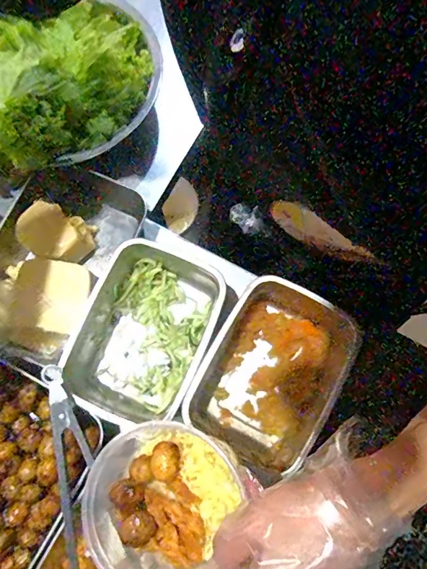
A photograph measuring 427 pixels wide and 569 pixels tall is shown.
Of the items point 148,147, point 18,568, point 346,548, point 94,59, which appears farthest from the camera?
point 148,147

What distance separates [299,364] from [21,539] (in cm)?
35.1

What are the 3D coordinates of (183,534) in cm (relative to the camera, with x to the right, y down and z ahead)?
(-2.3, 18.9, 32.5)

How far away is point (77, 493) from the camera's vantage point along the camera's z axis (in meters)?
0.432

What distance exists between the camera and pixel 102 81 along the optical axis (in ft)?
1.613

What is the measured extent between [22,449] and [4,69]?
0.408m

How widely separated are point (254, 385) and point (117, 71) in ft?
1.312

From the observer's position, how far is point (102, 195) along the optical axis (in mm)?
530

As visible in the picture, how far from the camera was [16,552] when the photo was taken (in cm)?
44.6

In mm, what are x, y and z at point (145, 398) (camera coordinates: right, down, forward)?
(-79, 133, 499)

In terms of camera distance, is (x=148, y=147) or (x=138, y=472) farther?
(x=148, y=147)

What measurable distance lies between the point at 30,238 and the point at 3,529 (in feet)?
1.053

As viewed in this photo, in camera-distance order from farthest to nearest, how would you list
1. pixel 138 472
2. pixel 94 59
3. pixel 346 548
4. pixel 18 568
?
pixel 94 59 > pixel 18 568 > pixel 138 472 > pixel 346 548

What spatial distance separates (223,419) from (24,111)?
1.323 feet

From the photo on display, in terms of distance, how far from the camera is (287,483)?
0.259 m

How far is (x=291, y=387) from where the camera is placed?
495mm

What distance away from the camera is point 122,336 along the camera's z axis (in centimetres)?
52.2

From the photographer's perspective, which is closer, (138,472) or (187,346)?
(138,472)

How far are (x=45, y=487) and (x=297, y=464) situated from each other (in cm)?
26.2

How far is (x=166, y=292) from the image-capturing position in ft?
1.716

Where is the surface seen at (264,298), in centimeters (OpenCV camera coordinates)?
(6.1, 1.7, 51.9)

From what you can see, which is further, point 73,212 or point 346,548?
point 73,212

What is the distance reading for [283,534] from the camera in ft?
0.784
